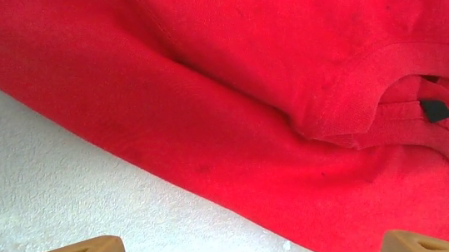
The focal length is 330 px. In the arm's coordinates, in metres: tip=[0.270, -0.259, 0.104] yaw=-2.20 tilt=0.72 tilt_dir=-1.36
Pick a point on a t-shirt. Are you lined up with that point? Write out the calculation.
T-shirt: at (234, 57)
Going straight down, the gripper lands at: (165, 203)
Error right in the picture ~ 0.018 m
Error up in the picture ~ 0.070 m
Picture right, in the arm's axes = (cos(yaw), sin(yaw)) = (cos(-2.20), sin(-2.20)) = (-0.589, -0.808)
Picture up, in the arm's axes = (-sin(yaw), cos(yaw)) = (0.808, -0.589)
Move = error right * picture right + error up * picture up = 0.018 * (-0.589, -0.808) + 0.070 * (0.808, -0.589) = (0.046, -0.056) m
New position = tip + move = (0.270, -0.259) + (0.046, -0.056) = (0.316, -0.315) m
Distance to move = sqrt(0.046**2 + (-0.056)**2) = 0.072 m
Lined up (within 0.02 m)? 0.072 >= 0.02, so no
